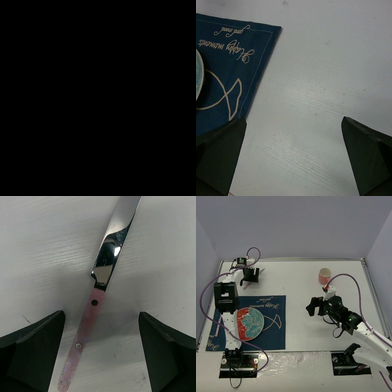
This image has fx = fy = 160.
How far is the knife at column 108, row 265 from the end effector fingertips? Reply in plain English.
Distance from the claw tips to the knife at column 108, row 265 is estimated at 1.8 inches.

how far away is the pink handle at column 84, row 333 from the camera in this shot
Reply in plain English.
In this image, the depth of the pink handle at column 84, row 333 is roughly 6.0 inches.

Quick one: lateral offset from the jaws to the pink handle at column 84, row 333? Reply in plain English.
To line the gripper up with the pink handle at column 84, row 333, it needs to move 0.7 inches to the left.

